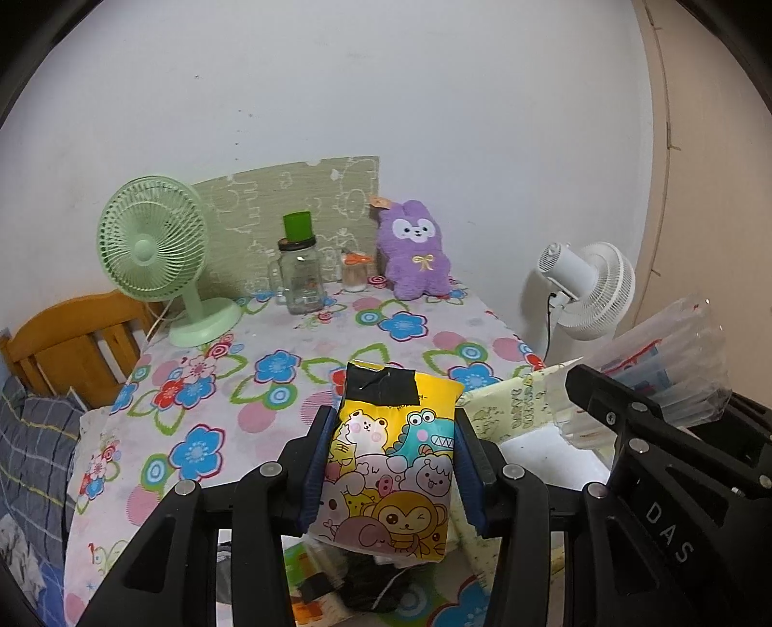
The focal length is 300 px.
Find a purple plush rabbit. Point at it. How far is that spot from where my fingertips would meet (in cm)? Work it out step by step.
Where the fingertips would meet: pixel (388, 414), depth ≈ 13.1 cm
Purple plush rabbit: pixel (415, 253), depth ≈ 56.9 cm
Ahead = object depth - fingertip depth = 56.9 - 13.1 = 43.8 cm
Right of the fingertips ≈ 5.2 cm
Down from the fingertips ≈ -19.9 cm
Straight-line distance = sqrt(ahead^2 + right^2 + down^2) = sqrt(43.8^2 + 5.2^2 + (-19.9)^2) = 48.4 cm
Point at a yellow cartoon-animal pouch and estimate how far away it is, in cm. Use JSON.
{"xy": [393, 458], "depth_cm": 9.8}
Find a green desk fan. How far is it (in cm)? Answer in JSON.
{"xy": [155, 251], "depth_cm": 33.3}
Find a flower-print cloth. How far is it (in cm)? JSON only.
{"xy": [270, 386], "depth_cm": 39.1}
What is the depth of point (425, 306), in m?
0.57
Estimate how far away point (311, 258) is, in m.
0.51
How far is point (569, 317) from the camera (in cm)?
70.1
